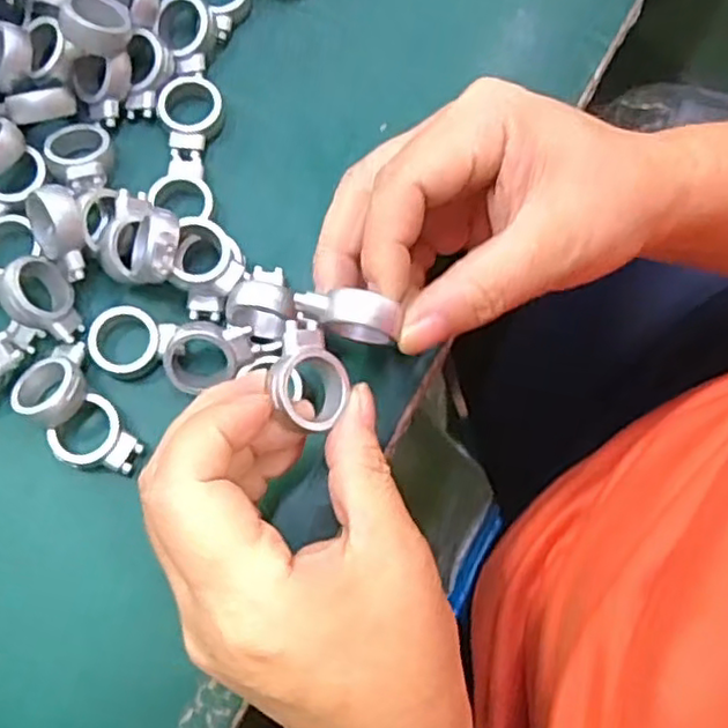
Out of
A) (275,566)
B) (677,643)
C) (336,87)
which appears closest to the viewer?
(275,566)

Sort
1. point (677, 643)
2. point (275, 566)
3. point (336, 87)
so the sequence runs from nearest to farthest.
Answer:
1. point (275, 566)
2. point (677, 643)
3. point (336, 87)

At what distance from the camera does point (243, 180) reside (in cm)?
30.1

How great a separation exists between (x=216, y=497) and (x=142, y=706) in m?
0.115

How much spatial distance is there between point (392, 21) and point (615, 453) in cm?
22.9

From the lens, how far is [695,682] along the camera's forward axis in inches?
8.10

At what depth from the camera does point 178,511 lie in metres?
0.176

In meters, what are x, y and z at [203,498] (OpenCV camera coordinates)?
(-0.039, 0.033, 0.178)

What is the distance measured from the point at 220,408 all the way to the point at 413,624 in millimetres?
77

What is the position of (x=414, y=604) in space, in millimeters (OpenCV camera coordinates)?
(13, 65, 202)

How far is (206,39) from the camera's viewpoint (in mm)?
303

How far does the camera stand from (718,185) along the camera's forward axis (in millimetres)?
260

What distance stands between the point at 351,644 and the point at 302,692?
0.056 ft

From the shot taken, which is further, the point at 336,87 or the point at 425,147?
the point at 336,87

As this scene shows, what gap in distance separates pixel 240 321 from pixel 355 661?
0.129 meters

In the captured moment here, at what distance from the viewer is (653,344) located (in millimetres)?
438

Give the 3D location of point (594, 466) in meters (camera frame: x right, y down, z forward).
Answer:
(0.114, 0.052, 0.384)

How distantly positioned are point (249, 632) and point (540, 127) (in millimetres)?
170

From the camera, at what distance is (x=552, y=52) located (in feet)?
1.071

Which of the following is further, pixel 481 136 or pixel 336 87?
pixel 336 87

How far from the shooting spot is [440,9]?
32.9cm

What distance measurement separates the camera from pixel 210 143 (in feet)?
0.991

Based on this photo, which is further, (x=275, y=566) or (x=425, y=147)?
(x=425, y=147)
